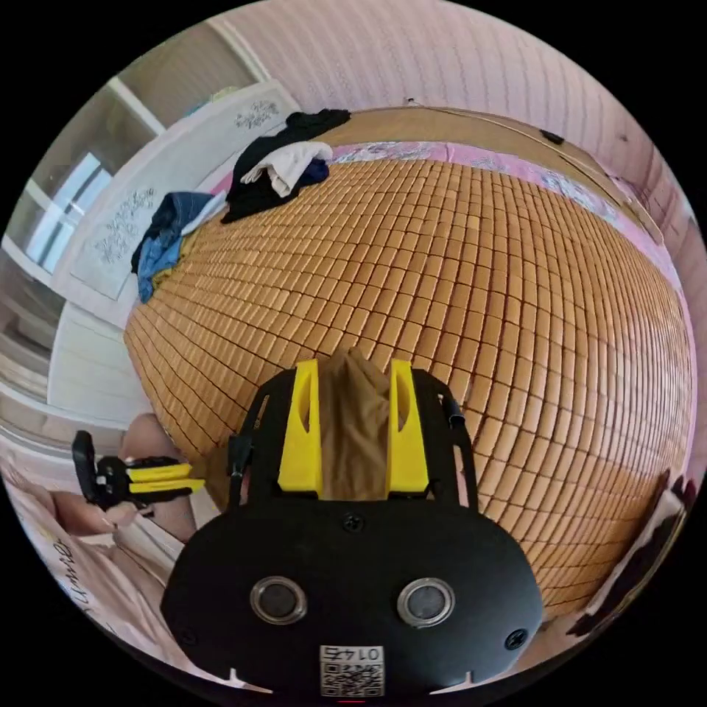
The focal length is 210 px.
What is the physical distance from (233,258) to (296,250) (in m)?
0.186

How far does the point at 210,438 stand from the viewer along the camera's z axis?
266 mm

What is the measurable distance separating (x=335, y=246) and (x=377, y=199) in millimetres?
146

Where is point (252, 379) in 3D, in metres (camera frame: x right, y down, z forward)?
(-0.145, 0.026, 0.275)

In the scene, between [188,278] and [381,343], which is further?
[188,278]

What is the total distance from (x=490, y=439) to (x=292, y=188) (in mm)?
625

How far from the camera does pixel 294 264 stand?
12.92 inches

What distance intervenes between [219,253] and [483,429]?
2.120 ft

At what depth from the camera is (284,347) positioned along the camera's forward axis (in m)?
0.277

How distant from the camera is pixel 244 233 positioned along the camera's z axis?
422mm

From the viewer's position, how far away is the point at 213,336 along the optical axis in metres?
0.329

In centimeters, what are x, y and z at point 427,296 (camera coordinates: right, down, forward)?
(9.5, -8.2, 24.6)

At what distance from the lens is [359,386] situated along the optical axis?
224 millimetres

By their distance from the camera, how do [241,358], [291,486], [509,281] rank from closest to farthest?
[291,486] → [509,281] → [241,358]

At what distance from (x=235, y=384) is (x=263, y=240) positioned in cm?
31.7

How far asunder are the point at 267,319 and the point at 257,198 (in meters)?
0.424

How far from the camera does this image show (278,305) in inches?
12.03

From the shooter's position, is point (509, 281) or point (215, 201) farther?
point (215, 201)

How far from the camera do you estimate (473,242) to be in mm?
252

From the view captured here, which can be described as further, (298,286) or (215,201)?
(215,201)

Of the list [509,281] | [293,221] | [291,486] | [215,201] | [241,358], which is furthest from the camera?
[215,201]

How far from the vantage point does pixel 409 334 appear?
0.237m

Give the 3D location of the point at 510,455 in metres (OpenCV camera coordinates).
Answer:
(0.167, 0.100, 0.168)
